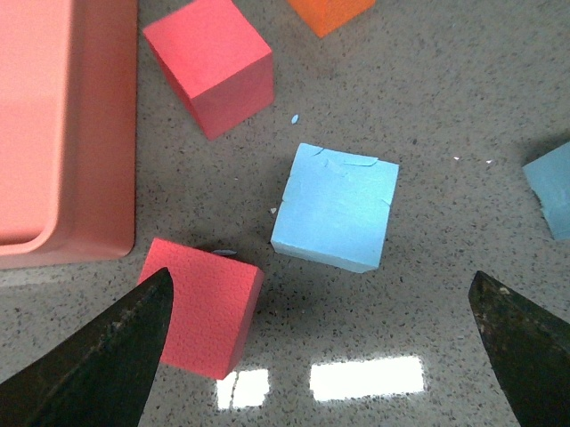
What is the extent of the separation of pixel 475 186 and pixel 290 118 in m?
0.15

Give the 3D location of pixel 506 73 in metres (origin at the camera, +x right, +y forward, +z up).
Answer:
(0.179, 0.284, 0.118)

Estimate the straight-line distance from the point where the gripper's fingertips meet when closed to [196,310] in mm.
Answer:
101

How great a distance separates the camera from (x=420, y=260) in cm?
24.7

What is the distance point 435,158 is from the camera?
0.27 meters

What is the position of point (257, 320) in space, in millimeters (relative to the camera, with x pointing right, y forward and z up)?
(-18, 237, -68)

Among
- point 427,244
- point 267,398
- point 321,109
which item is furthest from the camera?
point 321,109

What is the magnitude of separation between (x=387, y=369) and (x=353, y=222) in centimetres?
10.7

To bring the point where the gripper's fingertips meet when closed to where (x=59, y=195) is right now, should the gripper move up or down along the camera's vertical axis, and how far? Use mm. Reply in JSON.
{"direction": "up", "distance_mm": 29}

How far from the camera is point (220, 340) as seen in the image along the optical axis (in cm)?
17.8

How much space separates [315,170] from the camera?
201mm

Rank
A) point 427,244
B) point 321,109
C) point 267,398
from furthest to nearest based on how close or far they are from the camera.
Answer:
point 321,109 > point 427,244 > point 267,398

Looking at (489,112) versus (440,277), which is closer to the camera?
(440,277)

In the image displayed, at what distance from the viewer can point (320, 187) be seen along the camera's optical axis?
19.9 cm

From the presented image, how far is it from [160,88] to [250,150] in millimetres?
89

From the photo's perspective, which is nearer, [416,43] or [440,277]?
[440,277]

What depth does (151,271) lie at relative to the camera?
18.5cm

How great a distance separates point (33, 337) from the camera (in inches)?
9.16

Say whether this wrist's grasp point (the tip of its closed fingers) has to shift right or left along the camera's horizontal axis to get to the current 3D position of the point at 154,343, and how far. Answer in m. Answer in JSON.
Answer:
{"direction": "left", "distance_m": 0.043}

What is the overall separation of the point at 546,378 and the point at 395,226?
0.595 ft

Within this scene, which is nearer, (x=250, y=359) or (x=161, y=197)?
(x=250, y=359)

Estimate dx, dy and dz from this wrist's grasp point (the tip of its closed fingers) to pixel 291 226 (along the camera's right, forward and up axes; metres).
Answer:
(-0.006, 0.092, 0.014)

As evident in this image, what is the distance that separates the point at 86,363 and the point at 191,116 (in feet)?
0.77

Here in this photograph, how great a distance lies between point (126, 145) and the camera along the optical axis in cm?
23.8

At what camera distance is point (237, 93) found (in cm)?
23.5

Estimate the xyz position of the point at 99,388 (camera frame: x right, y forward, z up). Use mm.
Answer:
(-36, 68, -33)

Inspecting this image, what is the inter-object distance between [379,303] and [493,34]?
9.61 inches
